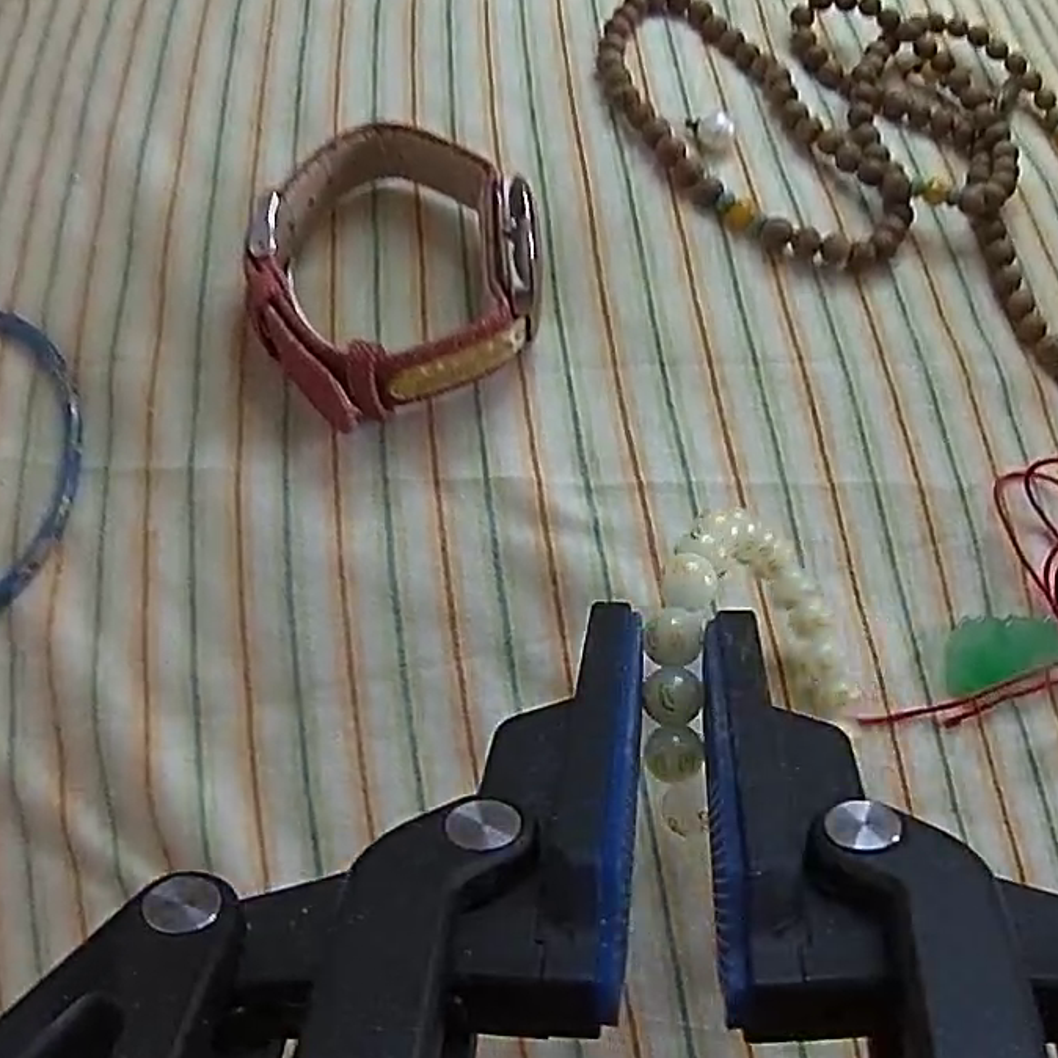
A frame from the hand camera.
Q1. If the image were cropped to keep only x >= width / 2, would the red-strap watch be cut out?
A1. Yes

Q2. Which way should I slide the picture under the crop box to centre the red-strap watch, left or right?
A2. Right

